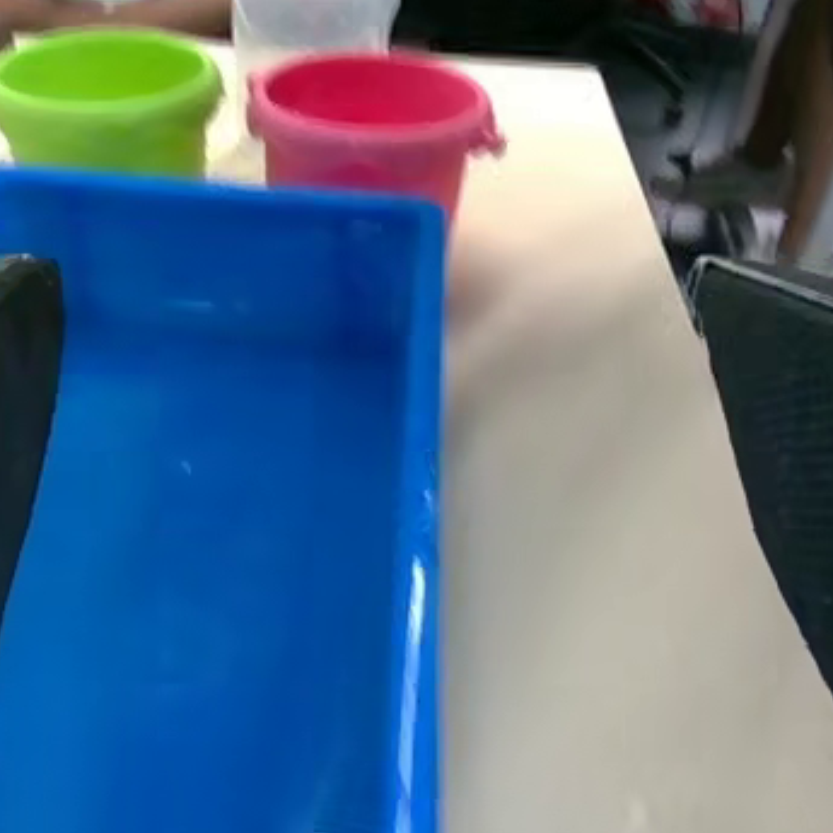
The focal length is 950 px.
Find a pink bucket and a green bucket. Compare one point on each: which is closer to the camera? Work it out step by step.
Pink bucket: pixel (365, 107), depth: about 47.1 cm
Green bucket: pixel (138, 129), depth: about 41.4 cm
Comparison: 41.4 < 47.1
Closer: green bucket
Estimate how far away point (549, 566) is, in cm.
31.2
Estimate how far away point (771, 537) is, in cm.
8.5
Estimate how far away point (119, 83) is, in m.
0.502
